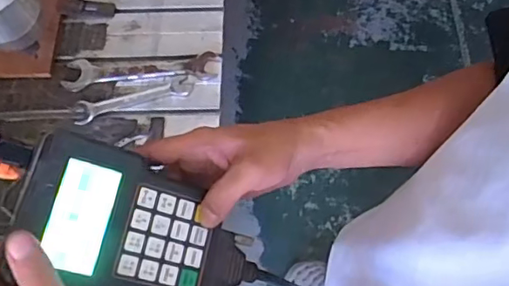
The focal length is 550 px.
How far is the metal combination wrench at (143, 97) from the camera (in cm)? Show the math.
Edge pixels: (75, 115), (198, 80)
Actual size across the line of sight ~ 20.7 cm
Size in pixels = sqrt((198 - 75)**2 + (115 - 80)**2) = 128 px
Distance = focal length * actual size / size in pixels = 550 * 20.7 / 128 = 88.9 cm
